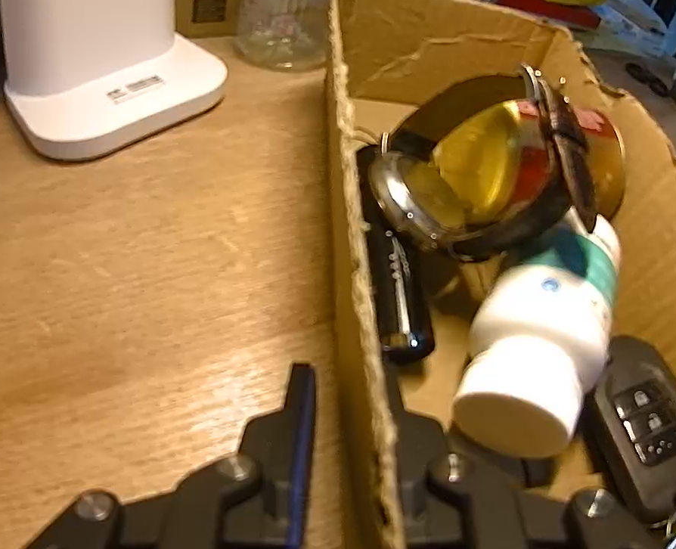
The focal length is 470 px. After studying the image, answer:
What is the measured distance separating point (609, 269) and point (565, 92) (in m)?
0.118

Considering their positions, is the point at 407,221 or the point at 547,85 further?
the point at 407,221

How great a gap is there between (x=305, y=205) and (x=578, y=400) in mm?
121

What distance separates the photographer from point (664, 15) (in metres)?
0.817

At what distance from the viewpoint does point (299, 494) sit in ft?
0.251

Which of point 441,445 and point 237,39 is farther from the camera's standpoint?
point 237,39

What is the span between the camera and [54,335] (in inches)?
4.91

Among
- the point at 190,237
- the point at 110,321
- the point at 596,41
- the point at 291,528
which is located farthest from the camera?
the point at 596,41

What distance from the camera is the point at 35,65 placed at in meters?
0.162

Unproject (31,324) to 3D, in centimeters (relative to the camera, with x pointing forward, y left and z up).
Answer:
(12.5, 9.8, -1.6)

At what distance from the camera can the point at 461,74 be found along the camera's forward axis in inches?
8.71

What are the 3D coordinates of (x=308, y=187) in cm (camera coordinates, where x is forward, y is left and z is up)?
(18.6, 1.2, 3.5)

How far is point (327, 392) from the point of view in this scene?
0.442ft

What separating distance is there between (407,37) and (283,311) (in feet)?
0.490

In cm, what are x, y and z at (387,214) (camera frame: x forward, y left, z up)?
(14.5, -1.6, 1.9)

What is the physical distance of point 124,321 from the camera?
0.438 ft

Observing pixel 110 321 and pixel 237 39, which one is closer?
pixel 110 321

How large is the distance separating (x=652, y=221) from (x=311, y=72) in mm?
192

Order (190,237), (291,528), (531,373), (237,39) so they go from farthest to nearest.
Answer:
(237,39) > (190,237) > (531,373) > (291,528)

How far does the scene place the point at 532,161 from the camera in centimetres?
13.4

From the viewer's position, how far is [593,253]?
12.4 cm

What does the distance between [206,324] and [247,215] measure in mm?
49

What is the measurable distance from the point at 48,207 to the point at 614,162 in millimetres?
219
